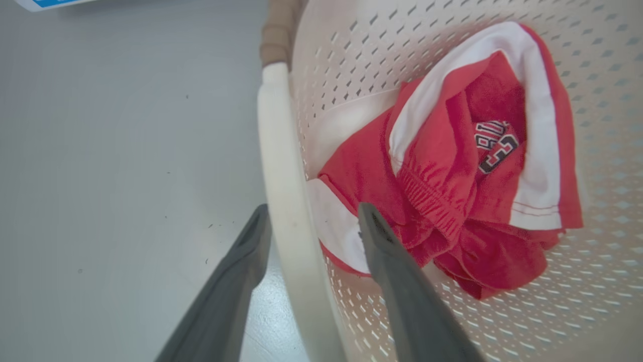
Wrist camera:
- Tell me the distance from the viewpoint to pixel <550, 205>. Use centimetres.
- 16 centimetres.
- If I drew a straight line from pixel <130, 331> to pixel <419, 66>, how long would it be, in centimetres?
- 35 centimetres.
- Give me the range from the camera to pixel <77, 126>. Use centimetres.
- 23 centimetres.
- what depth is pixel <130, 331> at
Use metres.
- 0.23 metres.
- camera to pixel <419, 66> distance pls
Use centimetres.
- 19 centimetres.
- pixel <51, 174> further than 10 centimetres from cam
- Yes.
